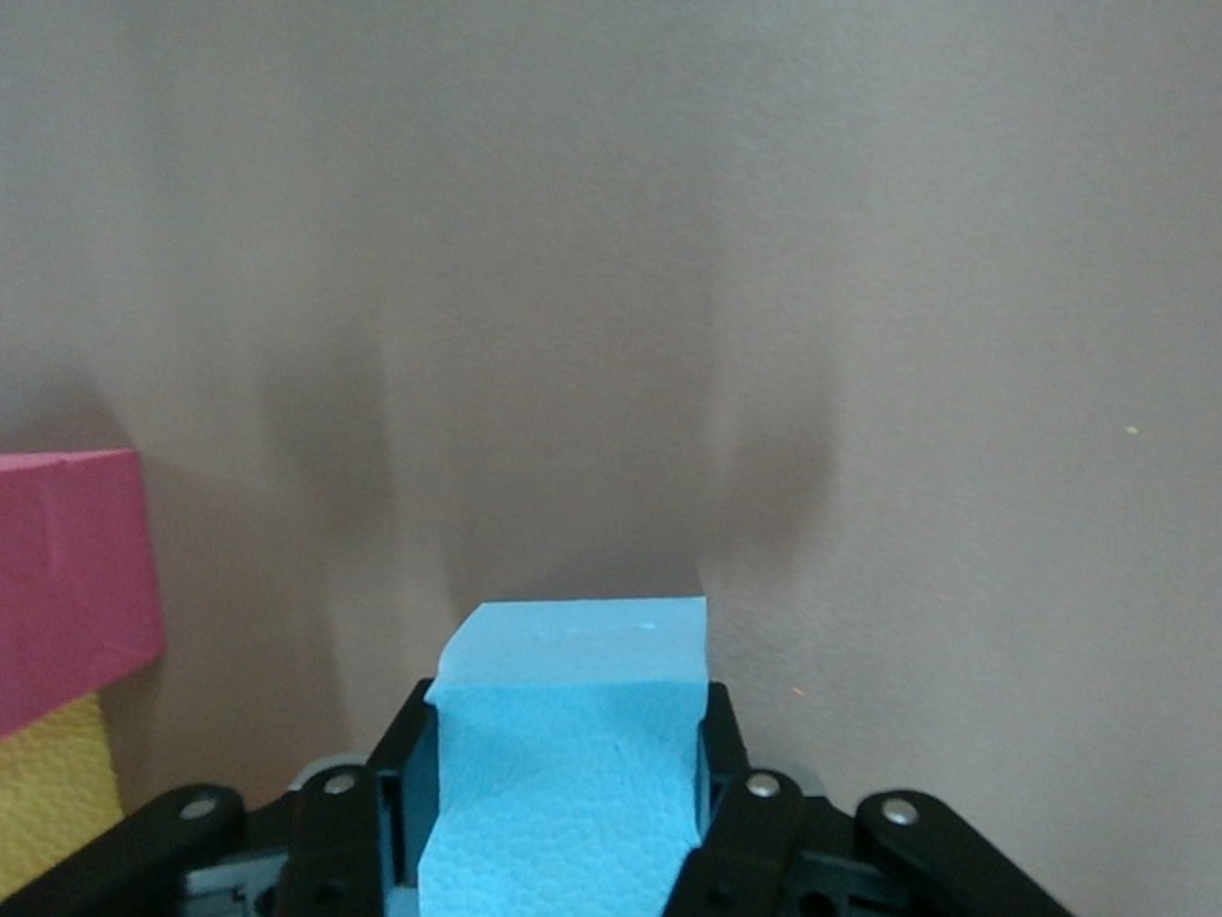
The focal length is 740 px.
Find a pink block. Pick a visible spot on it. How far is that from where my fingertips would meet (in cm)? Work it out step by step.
Where the fingertips would meet: at (570, 746), depth ≈ 16.4 cm
Pink block: at (79, 577), depth ≈ 18.3 cm
Forward = object depth - fingertip depth = 18.3 - 16.4 = 1.9 cm
Right of the fingertips ≈ -12.4 cm
Down from the fingertips ≈ -3.4 cm
Total distance = sqrt(forward^2 + right^2 + down^2) = sqrt(1.9^2 + (-12.4)^2 + (-3.4)^2) = 13.0 cm
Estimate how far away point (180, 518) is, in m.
0.205
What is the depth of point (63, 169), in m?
0.193
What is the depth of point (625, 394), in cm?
18.7
